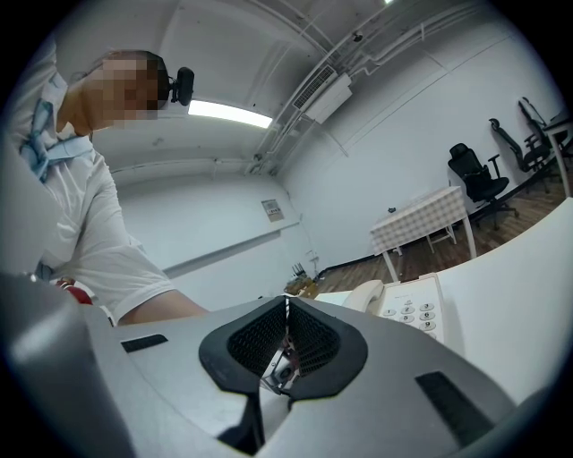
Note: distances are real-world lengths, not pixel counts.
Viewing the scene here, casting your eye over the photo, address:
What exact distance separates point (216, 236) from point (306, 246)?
1936mm

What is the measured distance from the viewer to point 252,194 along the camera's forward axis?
8.823 feet

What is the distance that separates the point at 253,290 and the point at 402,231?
2.228 m

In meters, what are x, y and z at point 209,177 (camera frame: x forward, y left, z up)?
(2.247, 1.452, 0.948)

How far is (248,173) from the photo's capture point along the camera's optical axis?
2.799m

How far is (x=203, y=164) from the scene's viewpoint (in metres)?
2.008

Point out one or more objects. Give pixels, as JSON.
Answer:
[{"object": "telephone", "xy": [420, 309]}]

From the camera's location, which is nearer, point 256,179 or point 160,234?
point 160,234

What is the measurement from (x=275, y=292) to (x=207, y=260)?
1.306 metres

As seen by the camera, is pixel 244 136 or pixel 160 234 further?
pixel 244 136

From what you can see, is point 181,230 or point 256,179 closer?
point 181,230

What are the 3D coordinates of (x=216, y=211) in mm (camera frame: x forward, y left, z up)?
(2140, 1196, 282)

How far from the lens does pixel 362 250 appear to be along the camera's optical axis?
2.332 m

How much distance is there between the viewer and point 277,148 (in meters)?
2.494

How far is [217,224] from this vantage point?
2.085 meters

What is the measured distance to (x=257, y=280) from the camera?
7.334 feet

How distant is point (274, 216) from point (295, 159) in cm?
137.6

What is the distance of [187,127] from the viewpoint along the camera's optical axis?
4.665 feet
